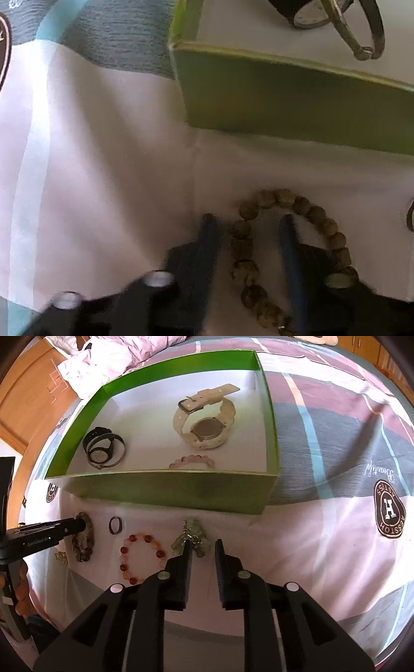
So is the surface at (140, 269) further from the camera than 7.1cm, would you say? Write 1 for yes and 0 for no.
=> 1
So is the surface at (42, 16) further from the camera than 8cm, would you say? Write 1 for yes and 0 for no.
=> 1
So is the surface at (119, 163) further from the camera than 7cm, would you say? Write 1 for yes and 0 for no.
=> 1
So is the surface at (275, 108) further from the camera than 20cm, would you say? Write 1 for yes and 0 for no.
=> 0
